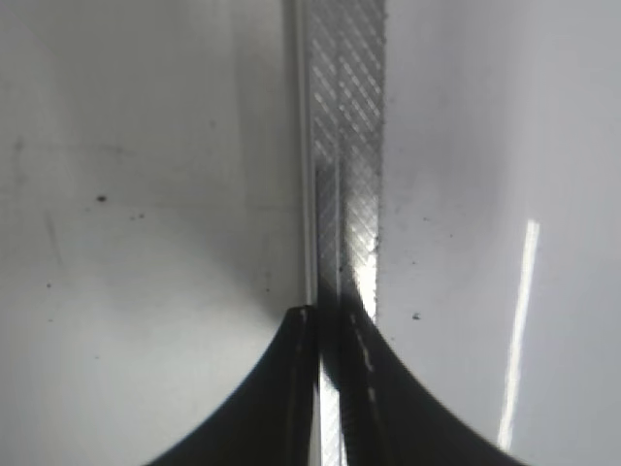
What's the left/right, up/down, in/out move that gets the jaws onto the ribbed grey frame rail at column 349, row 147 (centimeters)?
right: 0.6, then up: 5.4, then back: 0.0

